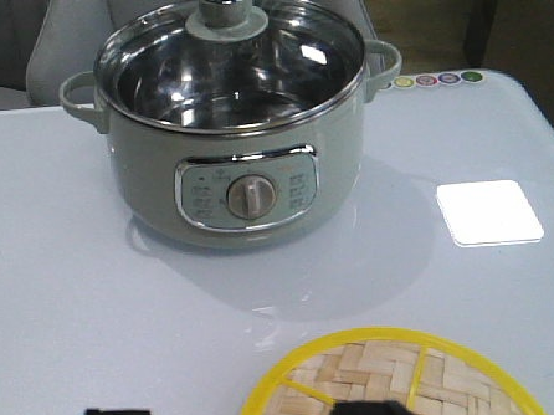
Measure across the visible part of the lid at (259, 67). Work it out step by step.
Real span ≈ 23.1 cm
Opposite edges: (96, 67), (363, 67)
Span in pixels = 363 - 96 = 267 px
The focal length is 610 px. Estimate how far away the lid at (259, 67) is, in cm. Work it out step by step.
Distance = focal length · real span / span in pixels = 610 · 23.1 / 267 = 52.8 cm
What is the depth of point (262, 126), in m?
0.47
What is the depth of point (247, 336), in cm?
51.3
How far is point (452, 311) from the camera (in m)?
0.52
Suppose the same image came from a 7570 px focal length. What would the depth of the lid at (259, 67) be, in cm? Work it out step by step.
Distance = focal length · real span / span in pixels = 7570 · 23.1 / 267 = 654.9 cm
